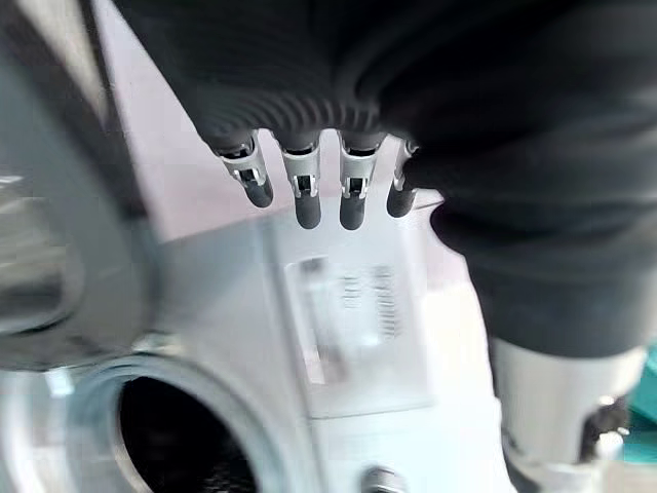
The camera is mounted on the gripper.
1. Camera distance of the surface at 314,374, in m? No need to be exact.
About 0.34 m.
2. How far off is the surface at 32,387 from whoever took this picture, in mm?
It's about 445 mm away.
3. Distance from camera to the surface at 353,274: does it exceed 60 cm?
nope
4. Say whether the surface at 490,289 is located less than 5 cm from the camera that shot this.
nope
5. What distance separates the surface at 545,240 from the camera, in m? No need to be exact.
The depth is 0.06 m.
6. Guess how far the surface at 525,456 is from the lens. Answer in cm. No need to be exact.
Its depth is about 10 cm.
